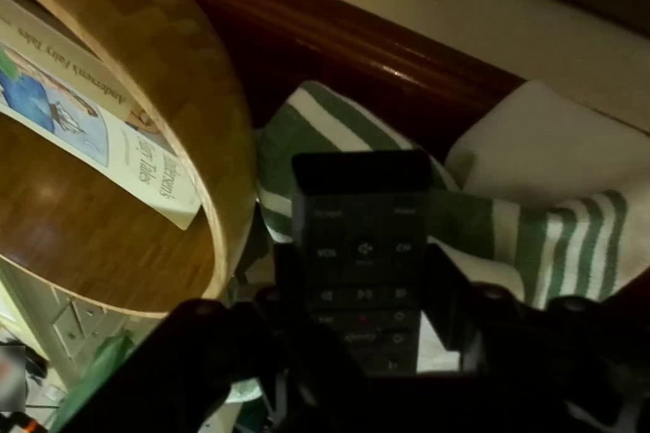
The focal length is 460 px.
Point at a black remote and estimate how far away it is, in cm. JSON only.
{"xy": [360, 197], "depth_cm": 14.5}
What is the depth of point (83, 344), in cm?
196.4
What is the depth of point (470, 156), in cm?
25.2
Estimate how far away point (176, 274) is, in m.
0.331
